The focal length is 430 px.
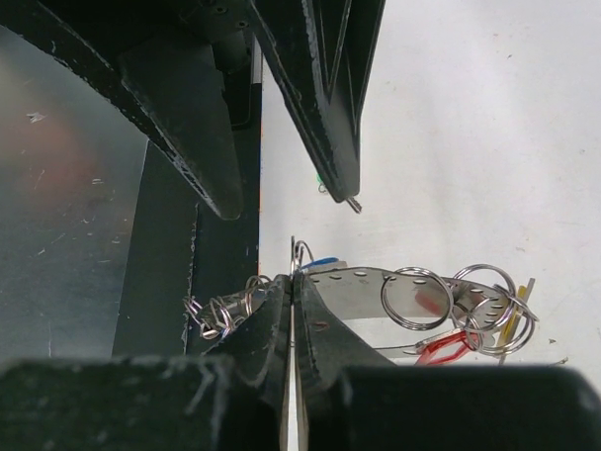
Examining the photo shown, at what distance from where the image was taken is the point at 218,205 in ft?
0.609

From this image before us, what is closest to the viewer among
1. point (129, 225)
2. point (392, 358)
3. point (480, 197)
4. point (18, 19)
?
point (18, 19)

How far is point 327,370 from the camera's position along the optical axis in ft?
0.233

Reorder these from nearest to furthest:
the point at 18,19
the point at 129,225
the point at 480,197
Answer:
the point at 18,19, the point at 480,197, the point at 129,225

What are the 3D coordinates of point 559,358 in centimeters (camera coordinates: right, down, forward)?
(19.5, 10.0, 31.8)

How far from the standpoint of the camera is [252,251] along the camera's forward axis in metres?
0.394

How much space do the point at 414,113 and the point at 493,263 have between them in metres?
0.175

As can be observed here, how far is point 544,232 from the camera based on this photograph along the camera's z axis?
0.366 metres

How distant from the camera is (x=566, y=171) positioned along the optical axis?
1.280 feet

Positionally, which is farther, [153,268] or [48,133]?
[48,133]

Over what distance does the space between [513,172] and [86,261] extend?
0.414 metres

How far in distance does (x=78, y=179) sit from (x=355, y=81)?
398mm

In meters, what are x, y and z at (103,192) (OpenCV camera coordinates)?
(-0.208, -0.035, 0.446)

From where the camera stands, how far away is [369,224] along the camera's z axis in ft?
1.284

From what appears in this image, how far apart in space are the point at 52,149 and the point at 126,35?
1.330ft

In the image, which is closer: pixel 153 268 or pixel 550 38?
pixel 153 268

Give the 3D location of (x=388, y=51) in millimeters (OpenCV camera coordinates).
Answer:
(100, -196, 486)

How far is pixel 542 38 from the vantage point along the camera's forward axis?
469 millimetres

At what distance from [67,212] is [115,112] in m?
0.133

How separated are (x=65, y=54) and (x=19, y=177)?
0.412m

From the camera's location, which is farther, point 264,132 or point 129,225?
point 264,132

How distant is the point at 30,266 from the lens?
41.7 centimetres

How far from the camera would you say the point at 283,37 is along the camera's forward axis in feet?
0.409
